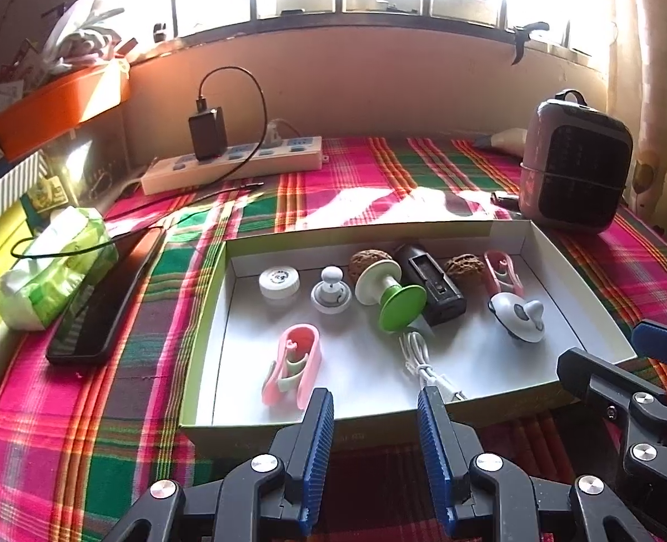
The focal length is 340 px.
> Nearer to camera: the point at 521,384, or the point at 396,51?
the point at 521,384
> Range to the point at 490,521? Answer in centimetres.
~5 cm
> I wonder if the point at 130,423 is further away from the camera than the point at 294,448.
yes
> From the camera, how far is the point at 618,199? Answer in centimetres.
~25 cm
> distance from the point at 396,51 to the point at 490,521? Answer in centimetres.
~59 cm
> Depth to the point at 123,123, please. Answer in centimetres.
~48 cm
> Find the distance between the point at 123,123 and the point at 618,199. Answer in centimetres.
~72 cm
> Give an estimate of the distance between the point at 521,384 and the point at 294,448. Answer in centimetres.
~15 cm
